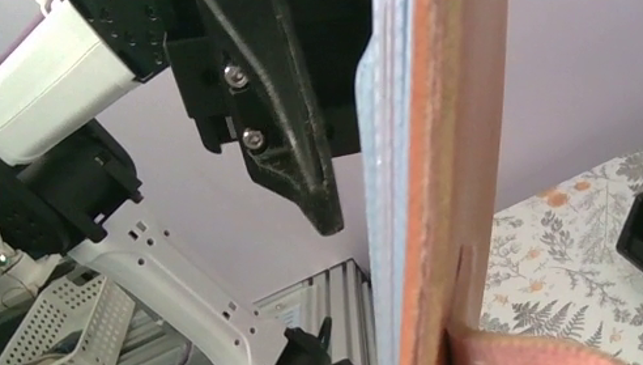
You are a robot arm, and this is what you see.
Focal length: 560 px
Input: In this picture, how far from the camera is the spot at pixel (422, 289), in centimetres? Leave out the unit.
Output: 7.0
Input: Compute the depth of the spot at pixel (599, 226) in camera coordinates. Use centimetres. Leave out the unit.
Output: 65.3
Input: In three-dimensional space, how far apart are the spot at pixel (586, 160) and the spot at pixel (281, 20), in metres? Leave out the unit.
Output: 0.758
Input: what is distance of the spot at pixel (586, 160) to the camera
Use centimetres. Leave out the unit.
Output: 79.1
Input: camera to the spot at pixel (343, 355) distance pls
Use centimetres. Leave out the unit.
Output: 71.4
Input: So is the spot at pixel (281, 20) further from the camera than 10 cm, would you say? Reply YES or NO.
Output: YES
